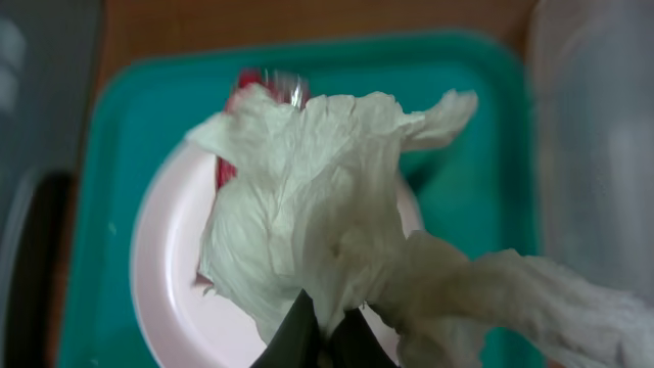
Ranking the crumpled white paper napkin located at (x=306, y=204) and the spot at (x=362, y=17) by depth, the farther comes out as the spot at (x=362, y=17).
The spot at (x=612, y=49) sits 7.1 inches from the camera.
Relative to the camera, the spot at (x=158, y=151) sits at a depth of 9.9 inches.
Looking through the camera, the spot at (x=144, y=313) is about 8.3 inches away.
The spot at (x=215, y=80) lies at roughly 9.7 inches from the camera.
